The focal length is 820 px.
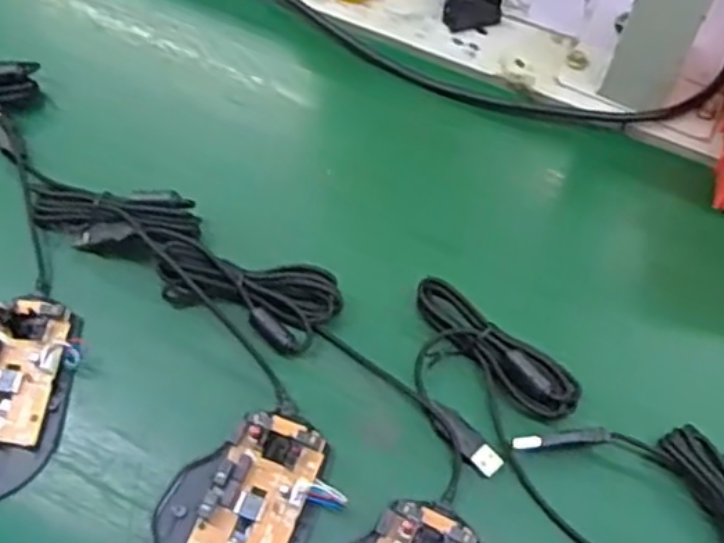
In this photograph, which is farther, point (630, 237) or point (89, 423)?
point (630, 237)

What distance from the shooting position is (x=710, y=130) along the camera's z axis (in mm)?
511

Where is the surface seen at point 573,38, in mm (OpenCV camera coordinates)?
(135, -148, 547)

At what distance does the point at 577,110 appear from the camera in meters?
0.52

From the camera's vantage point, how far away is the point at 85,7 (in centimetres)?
55.8

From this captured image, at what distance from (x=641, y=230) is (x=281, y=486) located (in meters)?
0.29

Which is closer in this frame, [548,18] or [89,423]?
[89,423]

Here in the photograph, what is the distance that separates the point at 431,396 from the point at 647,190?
21.3 centimetres

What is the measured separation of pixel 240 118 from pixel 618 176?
0.24m

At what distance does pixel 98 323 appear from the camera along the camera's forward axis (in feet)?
1.47

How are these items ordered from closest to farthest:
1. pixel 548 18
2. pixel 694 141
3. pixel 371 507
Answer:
pixel 371 507, pixel 694 141, pixel 548 18

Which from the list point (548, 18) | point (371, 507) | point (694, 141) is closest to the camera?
point (371, 507)

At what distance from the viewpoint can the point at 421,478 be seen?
0.40 meters

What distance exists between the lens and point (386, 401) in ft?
1.38

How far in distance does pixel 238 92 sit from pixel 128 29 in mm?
96

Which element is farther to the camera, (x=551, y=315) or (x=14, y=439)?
(x=551, y=315)

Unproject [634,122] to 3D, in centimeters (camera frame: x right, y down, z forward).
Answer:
(16.5, -8.9, 51.6)

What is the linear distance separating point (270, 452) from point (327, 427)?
0.107 ft

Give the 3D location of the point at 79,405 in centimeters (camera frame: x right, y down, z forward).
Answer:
(-15.0, 7.1, 42.5)

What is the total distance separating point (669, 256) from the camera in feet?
1.80

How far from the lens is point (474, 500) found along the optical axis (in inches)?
15.70

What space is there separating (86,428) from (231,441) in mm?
78

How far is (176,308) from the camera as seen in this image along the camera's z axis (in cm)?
44.5
